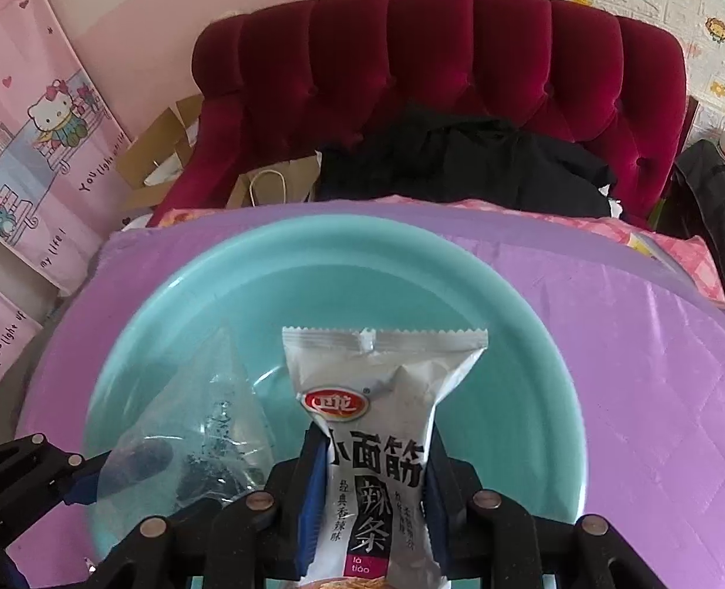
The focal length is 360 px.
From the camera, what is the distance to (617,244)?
0.28 meters

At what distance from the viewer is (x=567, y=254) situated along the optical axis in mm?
273

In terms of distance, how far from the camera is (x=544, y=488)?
4.81 inches

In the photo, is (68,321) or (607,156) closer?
(68,321)

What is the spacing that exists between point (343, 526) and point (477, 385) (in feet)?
0.39

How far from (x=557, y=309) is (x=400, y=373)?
201 millimetres

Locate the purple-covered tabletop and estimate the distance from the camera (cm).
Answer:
(644, 402), 19.2 cm

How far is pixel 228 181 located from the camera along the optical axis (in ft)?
2.72

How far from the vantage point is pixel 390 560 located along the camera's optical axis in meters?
0.09

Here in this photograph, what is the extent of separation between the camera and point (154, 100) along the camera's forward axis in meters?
1.01

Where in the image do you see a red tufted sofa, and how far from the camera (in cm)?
[439, 61], 66.1 cm

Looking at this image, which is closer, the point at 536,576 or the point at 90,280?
the point at 536,576

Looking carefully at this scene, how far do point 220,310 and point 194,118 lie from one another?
1.17 metres

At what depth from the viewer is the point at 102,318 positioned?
1.076ft

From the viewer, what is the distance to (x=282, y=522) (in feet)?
0.23

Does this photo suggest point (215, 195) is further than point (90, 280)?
Yes

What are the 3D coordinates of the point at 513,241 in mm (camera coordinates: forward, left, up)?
(291, -130, 49)

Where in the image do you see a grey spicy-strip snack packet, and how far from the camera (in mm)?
(374,460), 100 mm

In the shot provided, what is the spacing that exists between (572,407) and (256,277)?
19.4cm

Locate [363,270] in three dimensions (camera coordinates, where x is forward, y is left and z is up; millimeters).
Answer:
(215, -1, 14)
